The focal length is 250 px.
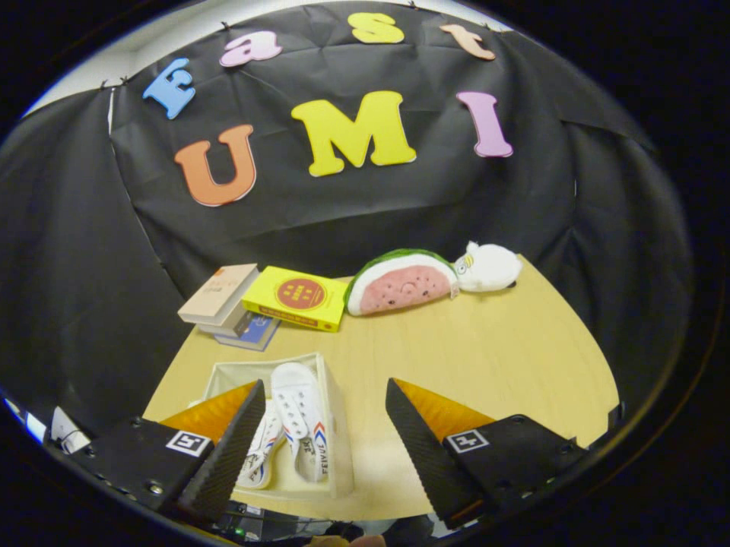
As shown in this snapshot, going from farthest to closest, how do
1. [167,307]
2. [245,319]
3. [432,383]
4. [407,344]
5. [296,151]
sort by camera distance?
1. [167,307]
2. [296,151]
3. [245,319]
4. [407,344]
5. [432,383]

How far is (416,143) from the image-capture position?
701mm

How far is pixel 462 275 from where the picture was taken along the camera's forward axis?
64.8 centimetres

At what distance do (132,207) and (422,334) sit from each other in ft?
4.142

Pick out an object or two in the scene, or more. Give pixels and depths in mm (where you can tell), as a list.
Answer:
- wooden bench [483,357]: 460 mm
- open pale fabric storage box [339,425]

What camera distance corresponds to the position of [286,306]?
596 mm

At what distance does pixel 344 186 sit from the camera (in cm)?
78.3

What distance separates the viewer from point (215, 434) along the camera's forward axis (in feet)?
0.220

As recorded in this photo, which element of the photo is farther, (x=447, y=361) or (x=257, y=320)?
(x=257, y=320)

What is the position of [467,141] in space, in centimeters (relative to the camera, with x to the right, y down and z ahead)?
(37.8, -52.4, 68.2)

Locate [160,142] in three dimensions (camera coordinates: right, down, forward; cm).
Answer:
(-82.8, -66.4, 60.3)

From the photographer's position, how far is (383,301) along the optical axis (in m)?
0.612

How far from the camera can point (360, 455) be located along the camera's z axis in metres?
0.301

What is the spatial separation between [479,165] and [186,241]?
47.72 inches

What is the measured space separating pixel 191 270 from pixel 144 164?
64.3 cm

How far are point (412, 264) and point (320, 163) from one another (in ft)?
1.621

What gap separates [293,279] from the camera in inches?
27.42

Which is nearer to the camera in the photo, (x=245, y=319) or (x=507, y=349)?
(x=507, y=349)
